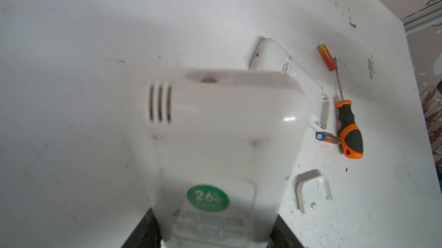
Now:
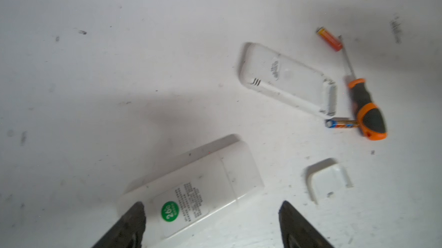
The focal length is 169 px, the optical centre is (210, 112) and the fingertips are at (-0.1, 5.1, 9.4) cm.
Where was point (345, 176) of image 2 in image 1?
[326, 188]
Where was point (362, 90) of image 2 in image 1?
[347, 111]
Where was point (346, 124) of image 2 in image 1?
[333, 139]
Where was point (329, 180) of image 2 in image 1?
[314, 190]
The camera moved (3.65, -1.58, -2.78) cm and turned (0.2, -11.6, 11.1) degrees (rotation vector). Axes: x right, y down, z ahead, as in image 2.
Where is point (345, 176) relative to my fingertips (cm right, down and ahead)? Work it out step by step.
Match in image 1: (326, 188)
Lens distortion: small
Without the rotation = (326, 188) rotated by (-0.2, 11.6, -11.1) degrees = (402, 172)
Disparity in x = 402 - 345 = 57 px
Pixels from centre = 402 - 210 = 192 px
Depth = (focal length * move right - pixels from centre * move ahead) / disparity = (169 * 3.65 - 192 * (-2.78)) / 57 = (616.85 - (-533.76)) / 57 = 1150.61 / 57 = 20.2 cm
Right of the camera ~ 16.2 cm
Down from the camera ~ 7.2 cm
Offset = (right, down, depth) - fingertips = (16.2, 7.2, 20.2) - (-0.1, 5.1, 9.4) = (16.3, 2.1, 10.8) cm
Between the fingers? no
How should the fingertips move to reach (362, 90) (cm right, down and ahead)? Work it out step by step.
Match in image 1: (347, 111)
Lens distortion: small
Without the rotation = (347, 111) rotated by (-0.2, 11.6, -11.1) degrees = (412, 75)
Disparity in x = 412 - 362 = 50 px
Pixels from centre = 412 - 210 = 202 px
Depth = (focal length * move right - pixels from centre * move ahead) / disparity = (169 * 3.65 - 202 * (-2.78)) / 50 = (616.85 - (-561.56)) / 50 = 1178.41 / 50 = 23.6 cm
Right of the camera ~ 21.2 cm
Down from the camera ~ -2.9 cm
Offset = (right, down, depth) - fingertips = (21.2, -2.9, 23.6) - (-0.1, 5.1, 9.4) = (21.3, -8.0, 14.2) cm
Between the fingers? no
